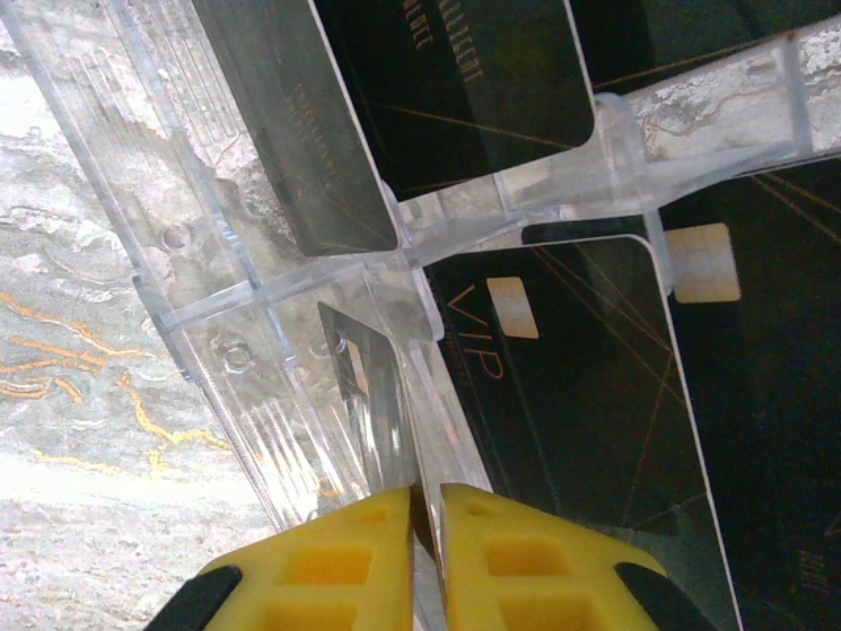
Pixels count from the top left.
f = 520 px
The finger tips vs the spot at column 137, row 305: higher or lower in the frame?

lower

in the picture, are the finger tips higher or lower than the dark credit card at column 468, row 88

lower

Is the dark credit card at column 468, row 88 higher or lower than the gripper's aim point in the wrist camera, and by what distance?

up 0.070 m

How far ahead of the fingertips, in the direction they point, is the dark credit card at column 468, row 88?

about 0.006 m

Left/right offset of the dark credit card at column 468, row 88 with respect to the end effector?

right 0.005 m

